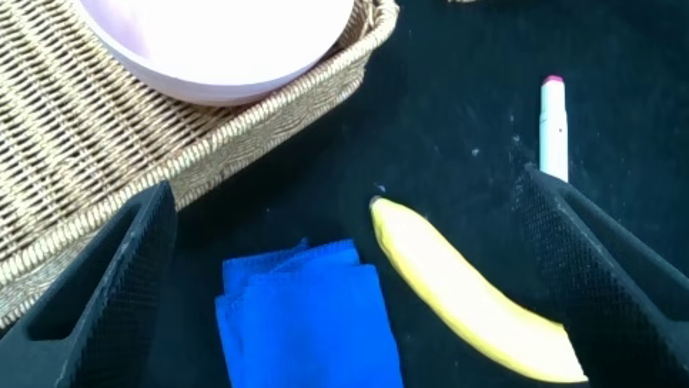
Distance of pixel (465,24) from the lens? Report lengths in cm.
~36.6 cm.
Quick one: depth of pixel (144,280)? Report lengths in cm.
~9.6 cm.
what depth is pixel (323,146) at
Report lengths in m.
~0.307 m.
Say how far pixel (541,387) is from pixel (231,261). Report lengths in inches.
~8.2 in.
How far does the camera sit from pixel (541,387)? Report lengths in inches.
~11.6 in.
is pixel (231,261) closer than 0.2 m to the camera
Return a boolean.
False
